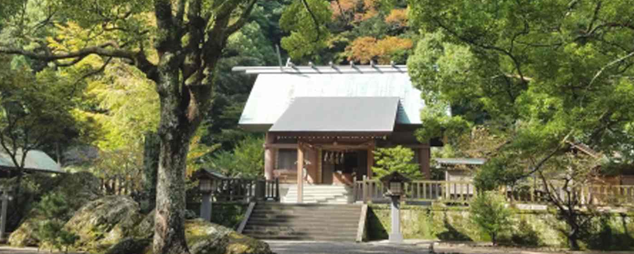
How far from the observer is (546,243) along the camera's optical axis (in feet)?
55.8

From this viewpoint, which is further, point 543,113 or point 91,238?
point 91,238

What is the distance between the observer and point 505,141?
16.4 meters

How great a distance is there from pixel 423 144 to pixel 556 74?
1417 centimetres

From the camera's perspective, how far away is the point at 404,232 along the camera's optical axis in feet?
60.8

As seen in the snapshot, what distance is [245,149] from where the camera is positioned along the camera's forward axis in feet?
93.5

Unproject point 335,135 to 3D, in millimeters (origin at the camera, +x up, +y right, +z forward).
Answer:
(-309, 715, 23076)

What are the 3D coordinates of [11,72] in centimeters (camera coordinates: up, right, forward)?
(143, -801, 1620)

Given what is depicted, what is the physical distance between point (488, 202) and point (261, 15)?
2573 centimetres

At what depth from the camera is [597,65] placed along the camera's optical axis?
33.6 ft

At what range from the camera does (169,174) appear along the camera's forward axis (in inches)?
377

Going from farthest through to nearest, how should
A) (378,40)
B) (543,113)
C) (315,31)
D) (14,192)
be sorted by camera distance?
1. (378,40)
2. (14,192)
3. (315,31)
4. (543,113)

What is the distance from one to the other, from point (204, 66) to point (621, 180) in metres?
18.2

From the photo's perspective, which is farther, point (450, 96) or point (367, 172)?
point (367, 172)

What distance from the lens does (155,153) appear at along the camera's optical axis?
51.0 feet

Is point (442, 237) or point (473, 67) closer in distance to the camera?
point (473, 67)

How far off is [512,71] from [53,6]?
8.41 metres

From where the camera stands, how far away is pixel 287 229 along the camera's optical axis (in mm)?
18479

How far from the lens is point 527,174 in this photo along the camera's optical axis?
10323 mm

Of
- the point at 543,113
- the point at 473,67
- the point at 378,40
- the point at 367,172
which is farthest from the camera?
the point at 378,40

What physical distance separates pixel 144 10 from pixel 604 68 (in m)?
7.49

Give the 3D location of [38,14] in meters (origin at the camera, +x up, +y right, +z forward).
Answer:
(5.01, -12.43, 27.43)

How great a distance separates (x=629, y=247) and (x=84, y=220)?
14.1 meters
